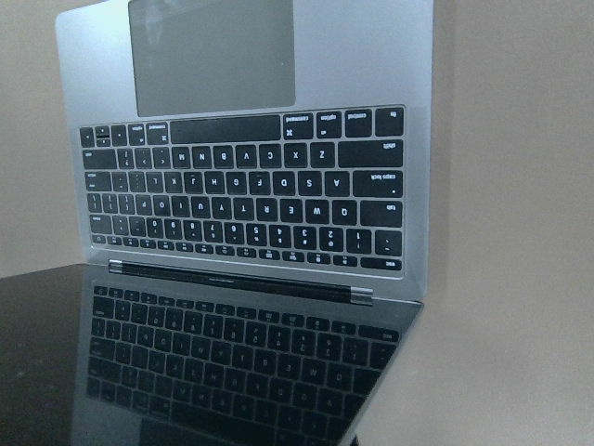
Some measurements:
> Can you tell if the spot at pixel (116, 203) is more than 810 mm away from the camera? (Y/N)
N
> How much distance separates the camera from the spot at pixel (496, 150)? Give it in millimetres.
244
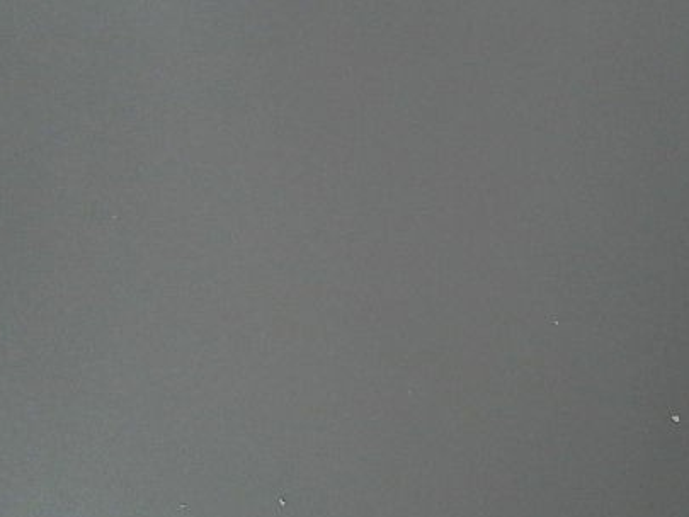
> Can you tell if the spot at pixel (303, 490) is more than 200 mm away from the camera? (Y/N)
Y
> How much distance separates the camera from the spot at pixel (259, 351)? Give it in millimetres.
363
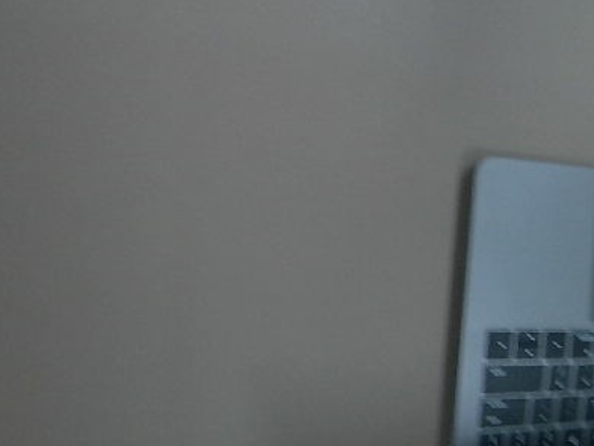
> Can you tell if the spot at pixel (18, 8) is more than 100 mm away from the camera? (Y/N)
Y
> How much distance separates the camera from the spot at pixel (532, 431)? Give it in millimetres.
382
